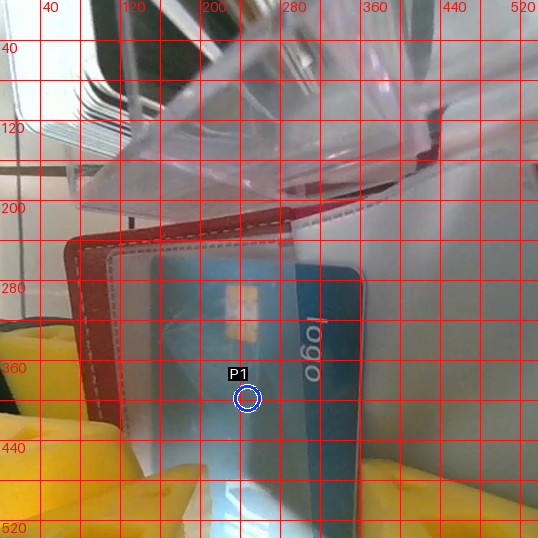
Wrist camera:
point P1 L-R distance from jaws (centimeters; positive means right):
-0.7
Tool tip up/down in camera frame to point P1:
up
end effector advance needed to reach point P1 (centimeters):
1.0
